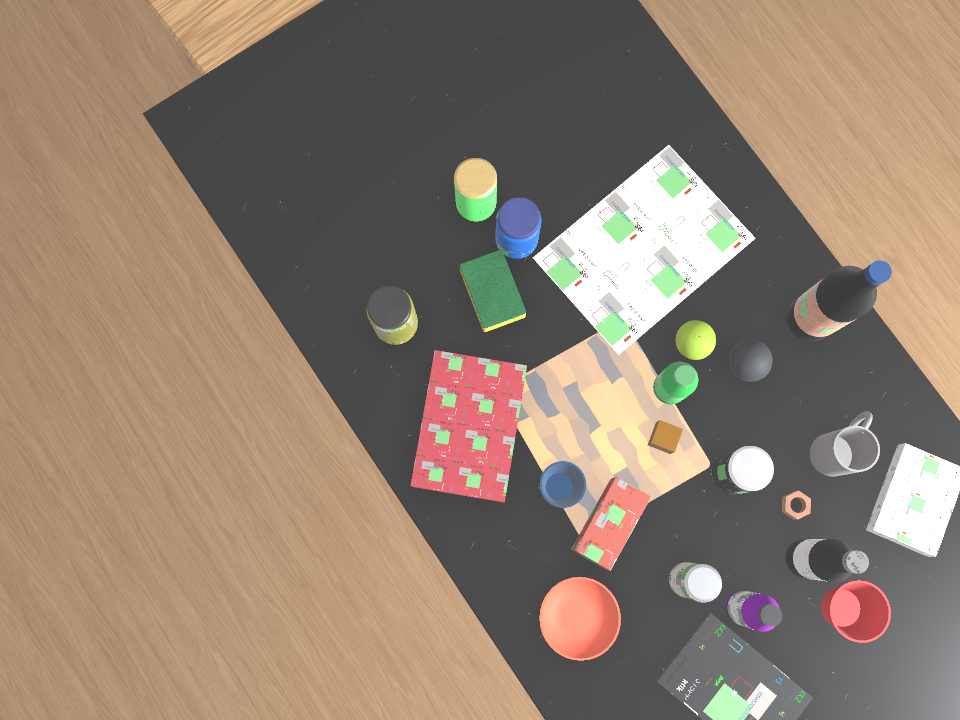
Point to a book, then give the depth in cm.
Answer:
(731, 679), 157.5 cm

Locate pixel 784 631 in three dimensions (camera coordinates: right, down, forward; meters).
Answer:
(0.465, 0.414, 1.599)

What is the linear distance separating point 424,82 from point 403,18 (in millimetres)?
121

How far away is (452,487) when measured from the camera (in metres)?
1.601

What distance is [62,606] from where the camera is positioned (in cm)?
227.4

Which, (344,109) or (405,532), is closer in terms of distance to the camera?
(344,109)

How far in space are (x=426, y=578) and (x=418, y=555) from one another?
0.052 meters

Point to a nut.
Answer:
(804,502)

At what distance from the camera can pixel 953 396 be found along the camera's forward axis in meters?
2.345

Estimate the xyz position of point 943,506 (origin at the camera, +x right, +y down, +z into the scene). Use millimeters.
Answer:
(707, 223, 1598)

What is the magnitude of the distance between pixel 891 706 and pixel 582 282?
799 mm

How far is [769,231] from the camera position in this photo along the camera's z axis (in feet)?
5.594

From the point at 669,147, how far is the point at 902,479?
0.642 meters

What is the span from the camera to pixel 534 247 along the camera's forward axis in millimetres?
1677

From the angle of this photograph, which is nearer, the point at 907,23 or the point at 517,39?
the point at 517,39

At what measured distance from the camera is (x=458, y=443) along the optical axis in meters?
1.613

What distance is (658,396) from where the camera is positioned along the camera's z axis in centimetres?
164.4

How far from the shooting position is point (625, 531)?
5.093 ft

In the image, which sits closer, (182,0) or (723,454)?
(723,454)
